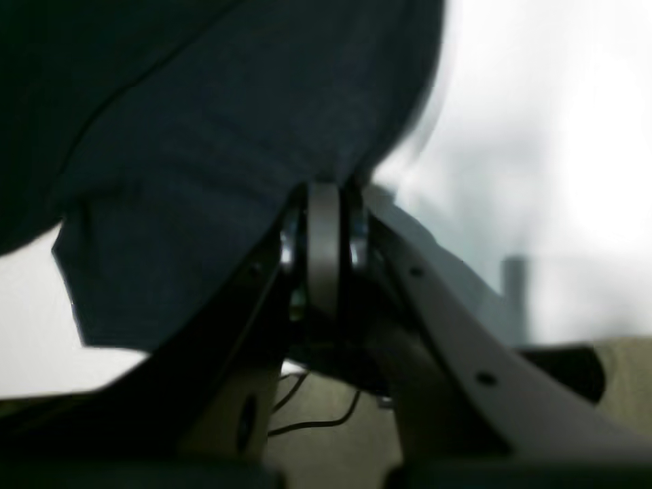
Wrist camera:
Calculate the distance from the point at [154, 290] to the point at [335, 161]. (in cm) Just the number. 10.7
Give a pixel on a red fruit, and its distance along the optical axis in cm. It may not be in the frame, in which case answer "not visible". not visible
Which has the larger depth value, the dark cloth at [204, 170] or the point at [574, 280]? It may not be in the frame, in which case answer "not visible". dark cloth at [204, 170]
